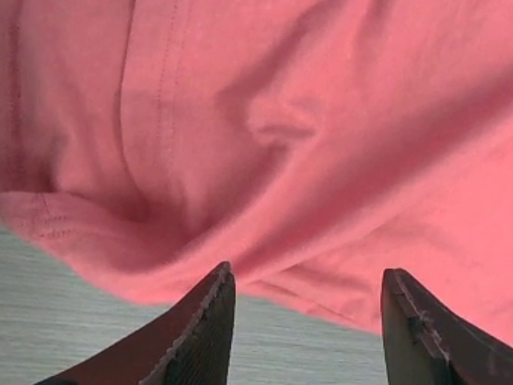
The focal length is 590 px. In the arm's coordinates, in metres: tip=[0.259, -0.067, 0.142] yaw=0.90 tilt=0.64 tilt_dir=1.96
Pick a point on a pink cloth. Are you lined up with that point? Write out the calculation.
Pink cloth: at (491, 67)
Going straight down, the gripper lands at: (222, 162)
Offset right in the image ≈ 0.141 m
Offset up in the image ≈ 0.034 m
Image right, in the arm's axes = (cos(yaw), sin(yaw)) = (cos(0.90), sin(0.90)) = (0.622, 0.783)
Image up, in the arm's axes = (-sin(yaw), cos(yaw)) = (-0.783, 0.622)
Move = offset right * image right + offset up * image up = 0.141 * (0.622, 0.783) + 0.034 * (-0.783, 0.622) = (0.061, 0.132) m
New position = tip + move = (0.259, -0.067) + (0.061, 0.132) = (0.320, 0.065) m
Distance to move = sqrt(0.061^2 + 0.132^2) = 0.145 m
Lined up (within 0.02 m)? 0.145 >= 0.02, so no
